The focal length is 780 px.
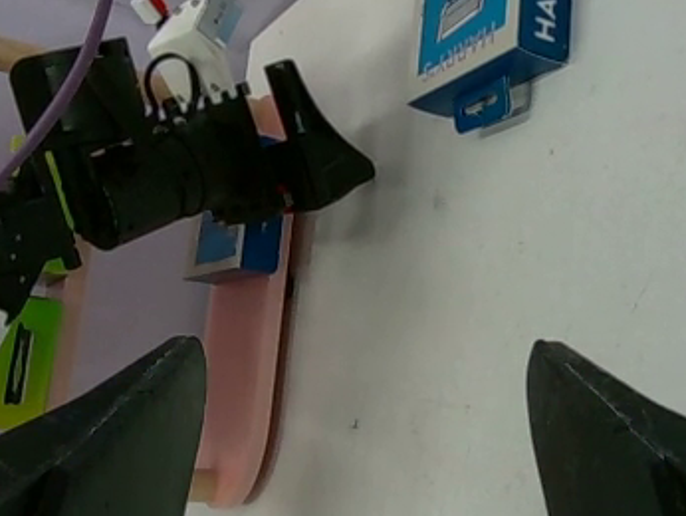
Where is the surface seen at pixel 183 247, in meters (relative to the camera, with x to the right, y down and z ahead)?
(-0.193, -0.014, 0.955)

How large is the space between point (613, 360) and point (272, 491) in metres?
0.404

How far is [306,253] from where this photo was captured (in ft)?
2.272

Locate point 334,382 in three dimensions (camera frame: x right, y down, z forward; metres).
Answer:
(-0.007, 0.094, 0.599)

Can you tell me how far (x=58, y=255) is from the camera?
450mm

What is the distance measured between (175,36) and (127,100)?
7.2cm

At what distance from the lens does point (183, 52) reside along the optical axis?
509 millimetres

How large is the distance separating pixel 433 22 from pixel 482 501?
0.281 m

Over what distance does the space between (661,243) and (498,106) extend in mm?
136

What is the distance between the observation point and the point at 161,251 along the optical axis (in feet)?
3.097

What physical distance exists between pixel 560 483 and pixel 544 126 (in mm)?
322

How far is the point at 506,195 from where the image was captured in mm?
435

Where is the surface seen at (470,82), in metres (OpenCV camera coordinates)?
(0.072, -0.099, 0.438)

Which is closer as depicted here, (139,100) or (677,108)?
(677,108)

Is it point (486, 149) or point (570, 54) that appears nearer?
point (570, 54)

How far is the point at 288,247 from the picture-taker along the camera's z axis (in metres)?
0.695

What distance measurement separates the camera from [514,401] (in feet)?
1.310

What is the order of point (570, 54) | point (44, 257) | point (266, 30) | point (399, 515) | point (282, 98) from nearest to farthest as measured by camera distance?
point (570, 54), point (44, 257), point (399, 515), point (282, 98), point (266, 30)

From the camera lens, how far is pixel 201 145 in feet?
1.647

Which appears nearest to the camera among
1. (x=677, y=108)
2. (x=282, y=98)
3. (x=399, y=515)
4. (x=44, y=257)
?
(x=677, y=108)

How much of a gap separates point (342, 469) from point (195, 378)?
43.7cm

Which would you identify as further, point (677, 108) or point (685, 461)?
point (677, 108)

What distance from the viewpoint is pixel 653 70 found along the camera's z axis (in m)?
0.348
